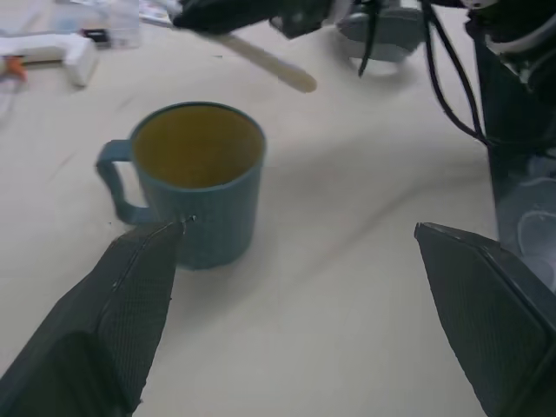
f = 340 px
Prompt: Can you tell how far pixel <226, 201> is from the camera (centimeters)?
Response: 19.3

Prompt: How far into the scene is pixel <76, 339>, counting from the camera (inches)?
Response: 2.2

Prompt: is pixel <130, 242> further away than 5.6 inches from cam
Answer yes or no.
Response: No.

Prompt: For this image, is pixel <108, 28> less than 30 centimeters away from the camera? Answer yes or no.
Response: No.

